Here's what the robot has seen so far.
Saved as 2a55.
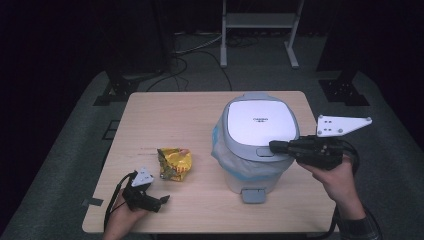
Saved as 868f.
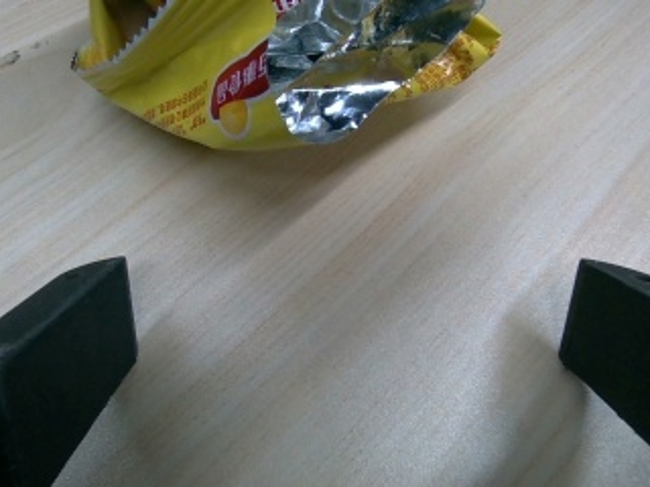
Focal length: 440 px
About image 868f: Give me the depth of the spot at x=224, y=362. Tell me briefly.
The spot at x=224, y=362 sits about 3.8 inches away.
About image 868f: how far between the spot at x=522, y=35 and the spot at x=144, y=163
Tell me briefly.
It's about 5.0 inches.
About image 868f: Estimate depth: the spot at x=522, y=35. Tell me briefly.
5.8 inches from the camera.
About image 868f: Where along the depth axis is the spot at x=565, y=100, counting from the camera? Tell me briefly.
The spot at x=565, y=100 sits about 5.3 inches away.
